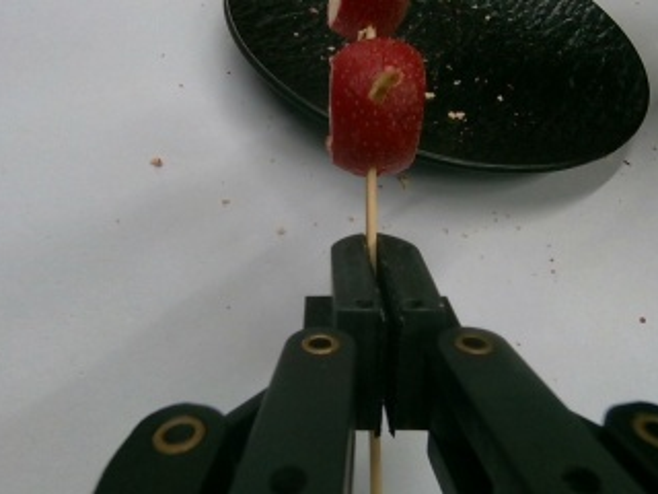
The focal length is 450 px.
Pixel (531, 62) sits 9.1 inches from the camera.
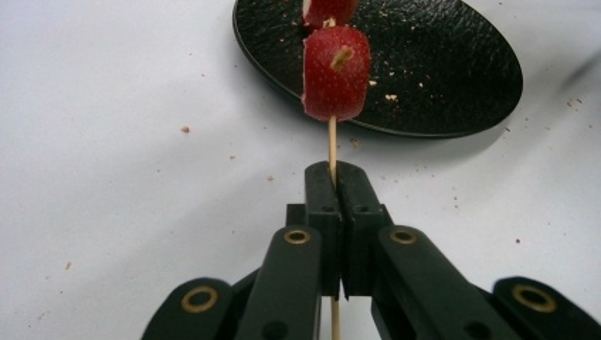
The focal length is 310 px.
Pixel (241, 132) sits 7.0 inches from the camera.
